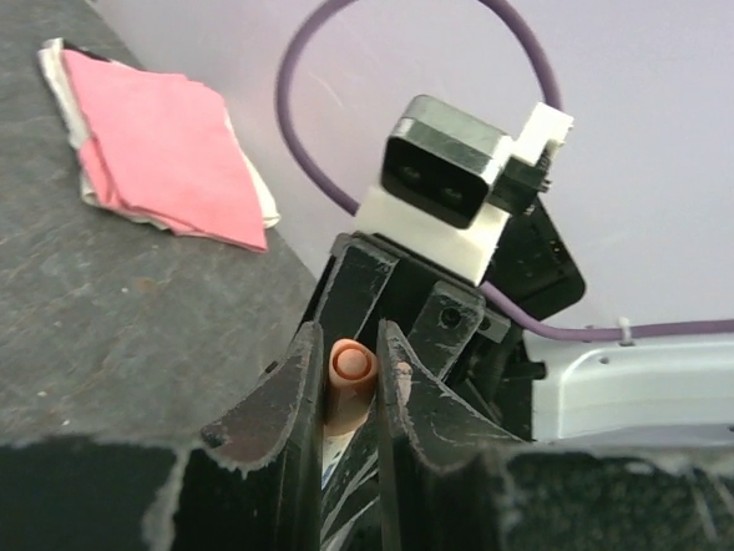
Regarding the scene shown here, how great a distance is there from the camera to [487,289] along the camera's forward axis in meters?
0.286

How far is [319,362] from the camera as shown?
113 mm

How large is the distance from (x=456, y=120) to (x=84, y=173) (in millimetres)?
408

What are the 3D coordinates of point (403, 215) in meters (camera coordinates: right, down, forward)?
(0.015, -0.025, 0.226)

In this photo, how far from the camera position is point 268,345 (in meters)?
0.543

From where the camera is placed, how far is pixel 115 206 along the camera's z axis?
469 mm

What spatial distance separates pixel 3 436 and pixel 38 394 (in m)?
0.035

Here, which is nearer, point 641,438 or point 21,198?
point 641,438

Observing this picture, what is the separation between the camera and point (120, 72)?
1.906 ft

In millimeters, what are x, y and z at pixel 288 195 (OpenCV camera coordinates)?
(-107, -109, 728)

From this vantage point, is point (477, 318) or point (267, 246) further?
point (267, 246)

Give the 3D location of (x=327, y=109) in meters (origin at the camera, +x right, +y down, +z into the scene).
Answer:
(-0.051, -0.213, 0.686)

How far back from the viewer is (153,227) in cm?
52.5

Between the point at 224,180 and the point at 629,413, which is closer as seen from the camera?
the point at 629,413

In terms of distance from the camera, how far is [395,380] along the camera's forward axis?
10.0cm

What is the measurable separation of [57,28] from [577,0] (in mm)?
586

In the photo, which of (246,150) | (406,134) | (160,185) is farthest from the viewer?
(246,150)

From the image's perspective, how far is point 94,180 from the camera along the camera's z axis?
47.2 cm

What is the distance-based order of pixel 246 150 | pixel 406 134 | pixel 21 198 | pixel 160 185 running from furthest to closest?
pixel 246 150 → pixel 160 185 → pixel 21 198 → pixel 406 134

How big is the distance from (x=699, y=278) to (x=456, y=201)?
51.6cm

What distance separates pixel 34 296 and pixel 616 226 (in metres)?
0.574

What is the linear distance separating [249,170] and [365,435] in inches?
20.81

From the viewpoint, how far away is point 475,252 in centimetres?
22.3
